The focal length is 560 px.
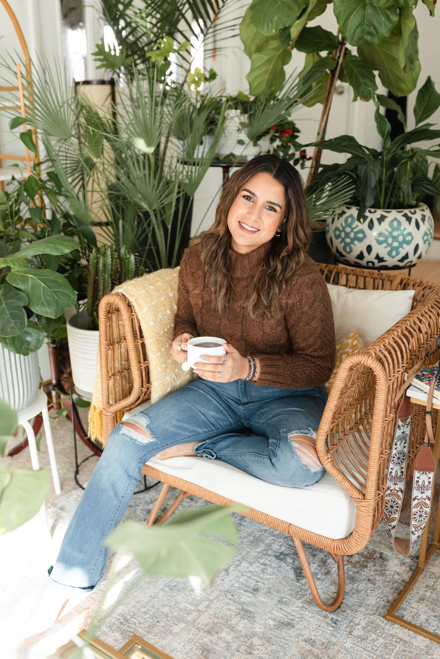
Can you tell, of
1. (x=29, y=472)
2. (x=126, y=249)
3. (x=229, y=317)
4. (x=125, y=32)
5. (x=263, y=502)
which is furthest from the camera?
(x=125, y=32)

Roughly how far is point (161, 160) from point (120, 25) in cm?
107

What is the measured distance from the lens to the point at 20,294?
53.7 inches

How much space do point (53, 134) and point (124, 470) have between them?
3.44 ft

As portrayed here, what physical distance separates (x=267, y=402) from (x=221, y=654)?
592 millimetres

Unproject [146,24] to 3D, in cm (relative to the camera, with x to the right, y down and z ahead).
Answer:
(-34, -141, 259)

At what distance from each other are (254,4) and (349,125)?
2693 millimetres

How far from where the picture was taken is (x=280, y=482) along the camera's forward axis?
1.27m

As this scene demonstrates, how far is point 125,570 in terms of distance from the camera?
1485 mm

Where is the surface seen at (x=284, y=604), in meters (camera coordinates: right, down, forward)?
(0.16, 0.67, 1.37)

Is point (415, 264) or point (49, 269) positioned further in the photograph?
point (415, 264)

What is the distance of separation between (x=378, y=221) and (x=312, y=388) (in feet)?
2.74

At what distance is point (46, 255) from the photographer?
1.64m

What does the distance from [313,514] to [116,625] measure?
536 millimetres

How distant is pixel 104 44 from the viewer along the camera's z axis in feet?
9.83

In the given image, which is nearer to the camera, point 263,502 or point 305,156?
point 263,502

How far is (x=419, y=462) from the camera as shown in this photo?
1287mm

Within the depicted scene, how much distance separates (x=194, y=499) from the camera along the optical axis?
179 cm

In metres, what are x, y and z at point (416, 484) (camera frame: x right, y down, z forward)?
(0.45, 0.36, 1.30)

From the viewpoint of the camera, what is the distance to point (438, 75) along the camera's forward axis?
401 centimetres

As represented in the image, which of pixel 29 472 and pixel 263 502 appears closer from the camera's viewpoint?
pixel 29 472

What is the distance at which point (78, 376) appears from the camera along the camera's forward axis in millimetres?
1802

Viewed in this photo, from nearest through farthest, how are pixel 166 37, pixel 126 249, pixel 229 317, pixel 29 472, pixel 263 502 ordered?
pixel 29 472, pixel 263 502, pixel 229 317, pixel 126 249, pixel 166 37
